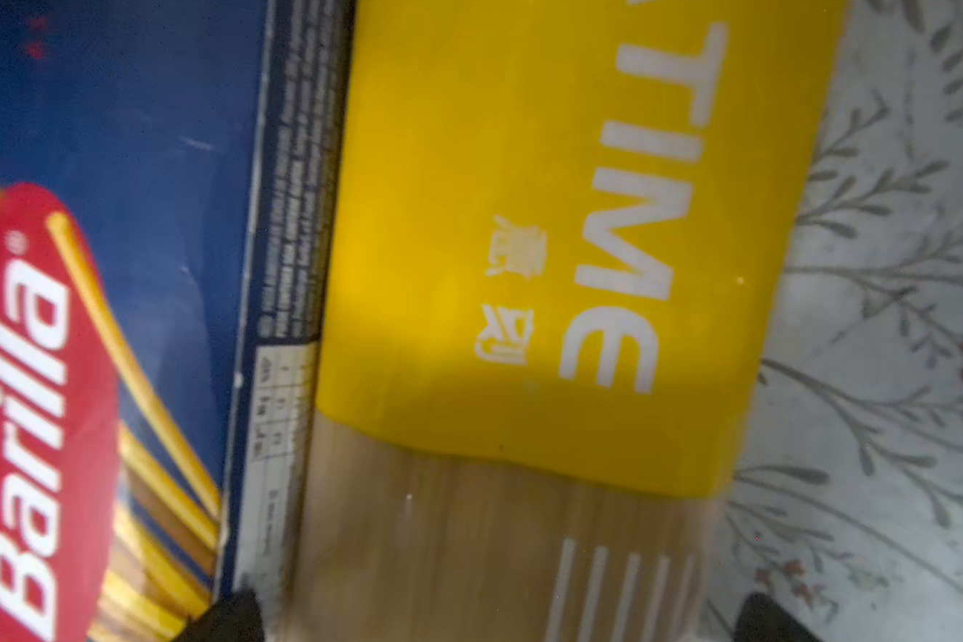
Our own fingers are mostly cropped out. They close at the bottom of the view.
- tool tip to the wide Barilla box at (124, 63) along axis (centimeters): 2.2
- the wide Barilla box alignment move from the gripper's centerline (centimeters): 5.5 to the left; 9.0 up
